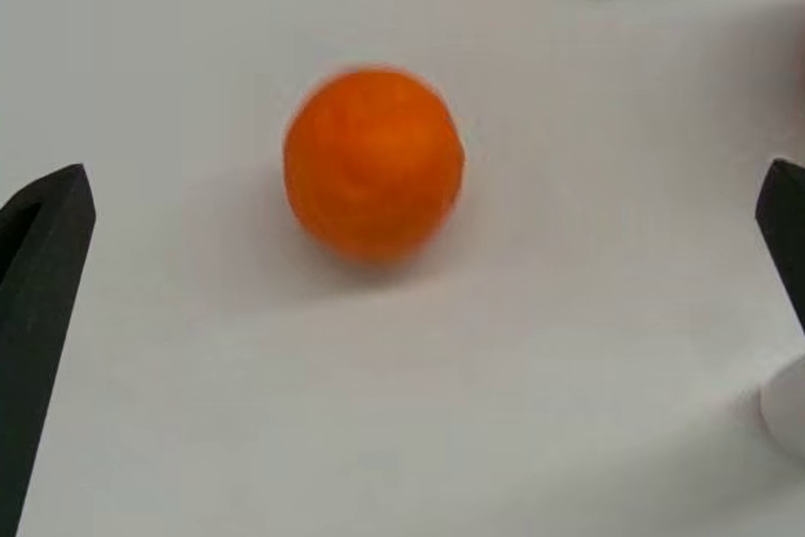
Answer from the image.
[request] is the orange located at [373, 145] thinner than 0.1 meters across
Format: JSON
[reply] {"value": true}
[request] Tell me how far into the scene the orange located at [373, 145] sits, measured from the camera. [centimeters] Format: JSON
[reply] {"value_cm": 33.7}
